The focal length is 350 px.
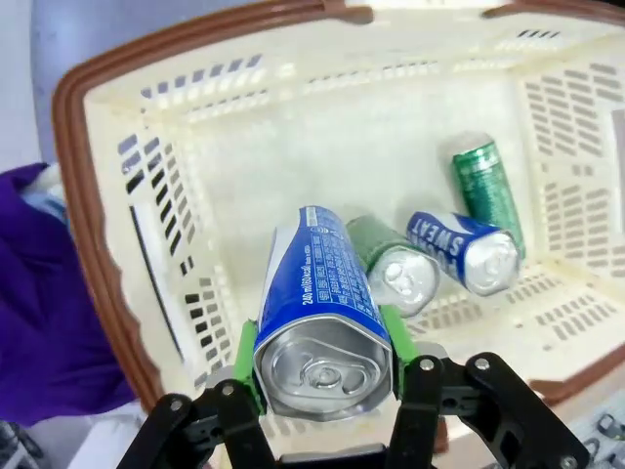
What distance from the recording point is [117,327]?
14.7 cm

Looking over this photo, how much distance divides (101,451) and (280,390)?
1.63 metres

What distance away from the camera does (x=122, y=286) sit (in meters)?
0.15

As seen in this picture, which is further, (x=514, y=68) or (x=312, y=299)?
(x=514, y=68)

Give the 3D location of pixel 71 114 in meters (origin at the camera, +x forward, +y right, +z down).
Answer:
(0.131, -0.112, -0.058)

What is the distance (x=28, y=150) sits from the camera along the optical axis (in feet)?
3.66

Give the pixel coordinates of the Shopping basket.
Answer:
(98, 244)

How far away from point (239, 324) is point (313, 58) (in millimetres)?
266

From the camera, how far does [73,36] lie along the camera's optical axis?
1.05 m

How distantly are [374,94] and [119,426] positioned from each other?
1.74 metres

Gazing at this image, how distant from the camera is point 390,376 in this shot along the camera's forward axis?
118mm

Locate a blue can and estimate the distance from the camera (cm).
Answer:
(317,293), 13.1 cm

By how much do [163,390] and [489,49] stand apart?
0.33 m

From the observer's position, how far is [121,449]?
3.848ft

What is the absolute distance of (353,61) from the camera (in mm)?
228

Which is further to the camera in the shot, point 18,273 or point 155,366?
point 18,273

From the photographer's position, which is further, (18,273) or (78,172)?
(18,273)

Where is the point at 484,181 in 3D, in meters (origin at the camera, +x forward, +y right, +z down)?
(0.301, 0.160, -0.055)

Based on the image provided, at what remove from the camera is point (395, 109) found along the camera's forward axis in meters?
0.33
